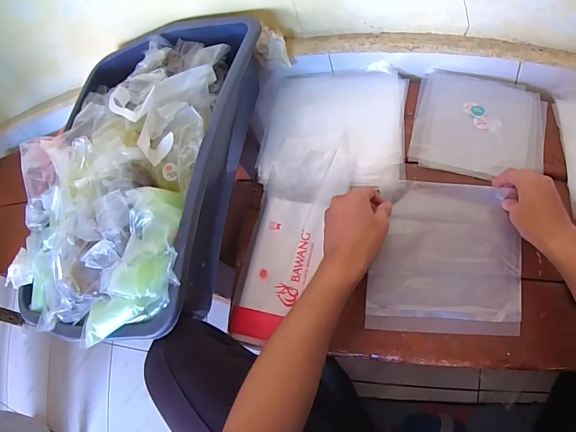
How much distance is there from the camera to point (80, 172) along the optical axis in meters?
0.503

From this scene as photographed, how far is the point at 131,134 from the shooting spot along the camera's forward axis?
0.534 meters

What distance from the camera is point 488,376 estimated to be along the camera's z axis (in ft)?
2.137

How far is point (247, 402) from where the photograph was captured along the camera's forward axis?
0.341 meters

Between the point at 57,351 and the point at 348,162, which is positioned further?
the point at 57,351

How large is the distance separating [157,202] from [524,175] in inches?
16.97

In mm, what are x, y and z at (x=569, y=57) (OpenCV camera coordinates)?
(409, -281, 484)

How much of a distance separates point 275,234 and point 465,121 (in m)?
0.317

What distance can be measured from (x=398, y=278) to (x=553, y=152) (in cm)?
29.5

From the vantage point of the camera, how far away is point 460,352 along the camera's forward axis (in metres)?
0.431

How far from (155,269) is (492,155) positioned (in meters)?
0.459

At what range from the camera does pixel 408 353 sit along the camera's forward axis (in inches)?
17.80

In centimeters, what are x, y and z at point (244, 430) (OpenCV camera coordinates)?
(-5.0, 18.7, 32.3)

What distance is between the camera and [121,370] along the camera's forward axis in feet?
3.019

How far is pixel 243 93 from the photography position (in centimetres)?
64.0

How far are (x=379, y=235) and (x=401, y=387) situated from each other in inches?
15.90

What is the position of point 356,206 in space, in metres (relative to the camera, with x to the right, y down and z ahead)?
(0.078, -0.011, 0.457)

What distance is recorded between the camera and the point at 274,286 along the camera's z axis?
522 millimetres

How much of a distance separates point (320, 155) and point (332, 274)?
0.222 metres
